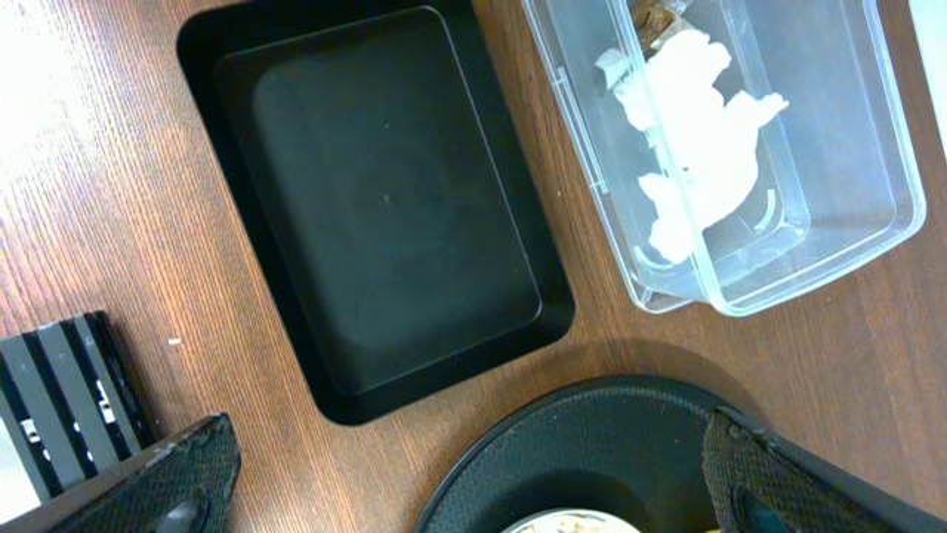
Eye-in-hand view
* **lateral correction for the black tray at pixel column 346, row 88:** left
* **the black tray at pixel column 346, row 88 approach depth from the fingertips:** 28.9 cm
